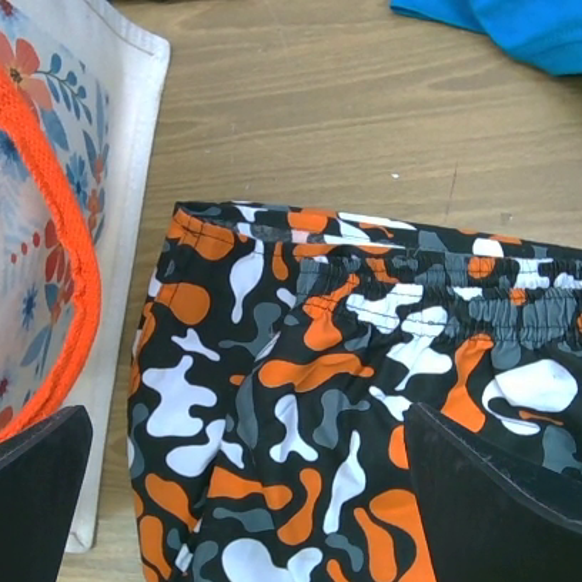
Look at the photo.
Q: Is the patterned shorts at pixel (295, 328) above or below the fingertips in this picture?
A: Above.
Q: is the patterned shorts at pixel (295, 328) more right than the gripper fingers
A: Yes
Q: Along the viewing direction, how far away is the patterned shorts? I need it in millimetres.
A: 294 mm.
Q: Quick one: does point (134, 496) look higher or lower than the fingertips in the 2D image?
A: Lower.
